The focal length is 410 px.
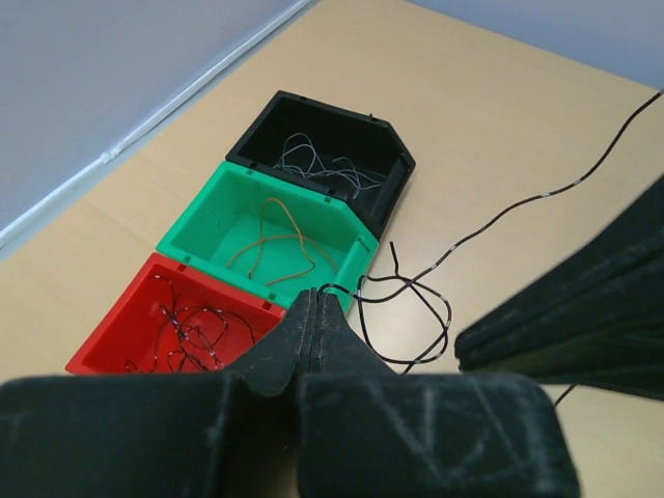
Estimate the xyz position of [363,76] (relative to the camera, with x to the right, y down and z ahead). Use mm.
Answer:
(43, -269, 608)

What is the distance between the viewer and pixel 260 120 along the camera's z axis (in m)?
0.452

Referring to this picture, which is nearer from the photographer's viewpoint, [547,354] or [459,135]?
[547,354]

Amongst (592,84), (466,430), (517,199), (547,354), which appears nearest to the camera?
(466,430)

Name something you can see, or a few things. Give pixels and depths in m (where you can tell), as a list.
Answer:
- red bin (176, 327): 0.408 m
- black bin (322, 156): 0.515 m
- green bin (275, 234): 0.464 m
- thin black wire (498, 216)

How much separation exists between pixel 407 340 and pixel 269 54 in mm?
496

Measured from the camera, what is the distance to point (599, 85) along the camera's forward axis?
1.943 ft

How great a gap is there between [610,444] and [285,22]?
736mm

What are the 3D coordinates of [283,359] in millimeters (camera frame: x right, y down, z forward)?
(-11, 22, 85)

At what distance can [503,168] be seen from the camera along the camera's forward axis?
0.516 meters

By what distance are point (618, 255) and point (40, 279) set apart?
0.529m

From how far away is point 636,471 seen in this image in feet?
1.141

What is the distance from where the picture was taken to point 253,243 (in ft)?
1.506

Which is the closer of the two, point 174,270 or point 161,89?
point 174,270

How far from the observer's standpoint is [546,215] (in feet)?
1.576

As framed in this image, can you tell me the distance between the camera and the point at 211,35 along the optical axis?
59.5cm

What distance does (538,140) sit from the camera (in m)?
0.540

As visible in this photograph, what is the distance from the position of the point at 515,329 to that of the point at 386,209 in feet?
1.151
